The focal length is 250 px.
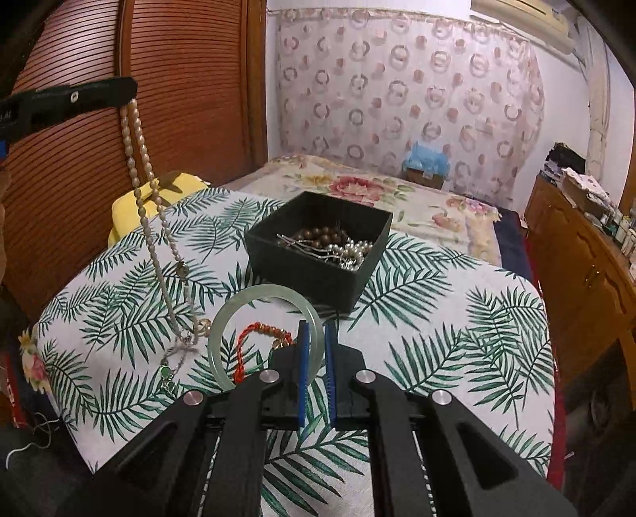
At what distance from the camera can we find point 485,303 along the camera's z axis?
0.250m

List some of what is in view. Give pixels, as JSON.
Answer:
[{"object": "pale green bangle", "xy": [223, 338]}, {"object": "pearl necklace", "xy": [148, 174]}]

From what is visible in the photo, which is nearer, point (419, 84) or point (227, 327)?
point (227, 327)

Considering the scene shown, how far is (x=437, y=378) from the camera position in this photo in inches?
7.32

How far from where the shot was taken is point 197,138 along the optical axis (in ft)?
3.031

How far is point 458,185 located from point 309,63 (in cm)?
165.1

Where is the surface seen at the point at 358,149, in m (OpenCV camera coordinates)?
(0.367, -1.036, 1.929)

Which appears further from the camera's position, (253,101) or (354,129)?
(354,129)

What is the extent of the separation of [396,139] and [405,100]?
1.170 feet

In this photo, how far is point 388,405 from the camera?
65 millimetres

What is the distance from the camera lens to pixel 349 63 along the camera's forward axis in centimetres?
146.5

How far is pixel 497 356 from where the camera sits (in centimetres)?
19.3

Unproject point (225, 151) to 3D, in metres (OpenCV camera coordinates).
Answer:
(-0.482, -0.619, 1.124)

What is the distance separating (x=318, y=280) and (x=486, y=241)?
975mm

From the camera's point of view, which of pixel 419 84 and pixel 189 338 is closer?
pixel 189 338

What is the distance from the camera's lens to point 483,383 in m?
0.174

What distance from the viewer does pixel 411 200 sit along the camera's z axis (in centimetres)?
110.0

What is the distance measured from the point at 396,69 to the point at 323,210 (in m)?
1.905
